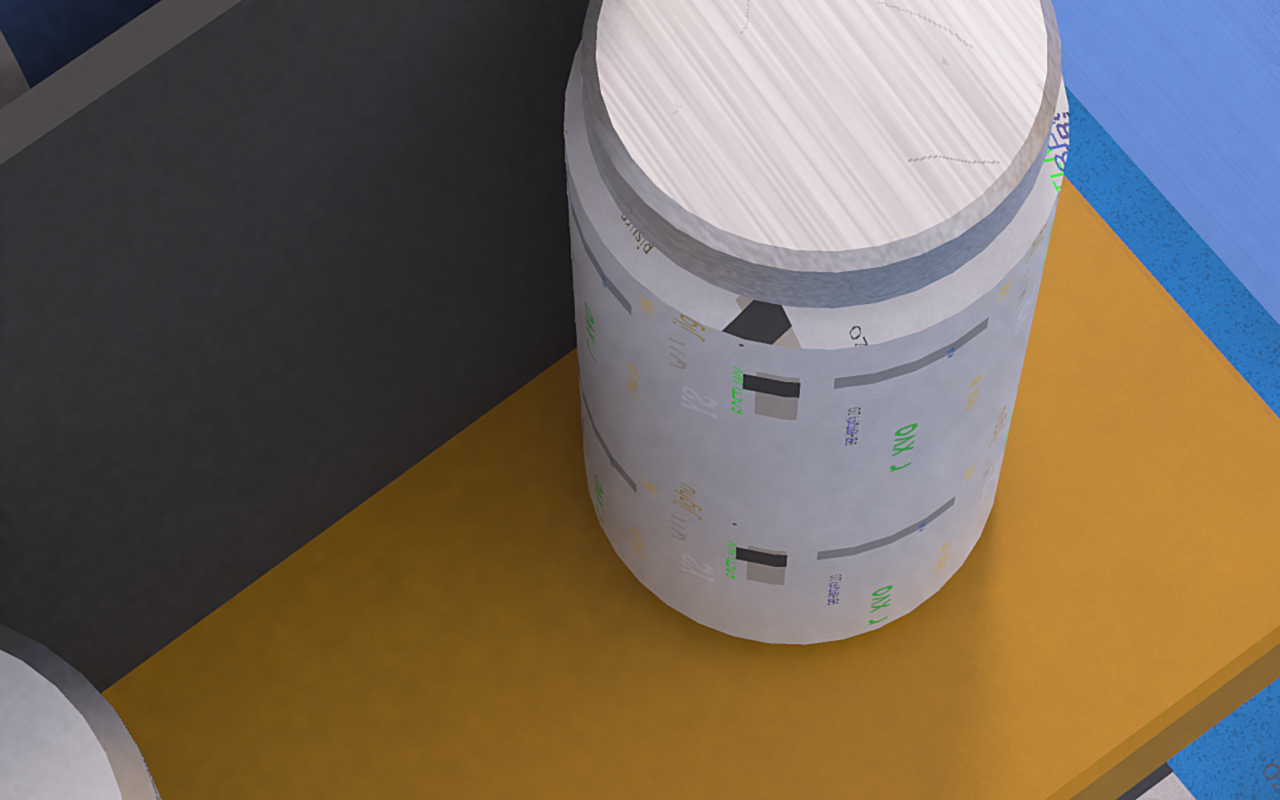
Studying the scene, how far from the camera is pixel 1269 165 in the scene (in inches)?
54.10

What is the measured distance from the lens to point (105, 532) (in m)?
0.55

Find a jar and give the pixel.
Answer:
[806, 291]

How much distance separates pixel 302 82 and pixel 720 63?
5.4cm

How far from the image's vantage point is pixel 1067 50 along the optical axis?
1472 mm

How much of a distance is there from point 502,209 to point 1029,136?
0.11 metres

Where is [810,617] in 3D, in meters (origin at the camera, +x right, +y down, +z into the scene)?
(0.027, 0.034, 0.580)

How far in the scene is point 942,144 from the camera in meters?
0.47

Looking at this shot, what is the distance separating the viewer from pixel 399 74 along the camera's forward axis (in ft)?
1.62

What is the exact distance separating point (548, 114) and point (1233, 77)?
2.800 feet

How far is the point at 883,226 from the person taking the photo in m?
0.47

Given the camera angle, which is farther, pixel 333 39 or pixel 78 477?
pixel 78 477

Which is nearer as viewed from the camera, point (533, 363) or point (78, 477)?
point (78, 477)

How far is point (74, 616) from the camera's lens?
0.56 m

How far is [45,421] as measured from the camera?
1.656 ft

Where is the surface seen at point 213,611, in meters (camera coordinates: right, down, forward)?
(-0.069, 0.034, 0.601)

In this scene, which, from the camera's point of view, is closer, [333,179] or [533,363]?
[333,179]

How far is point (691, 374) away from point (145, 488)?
0.299ft
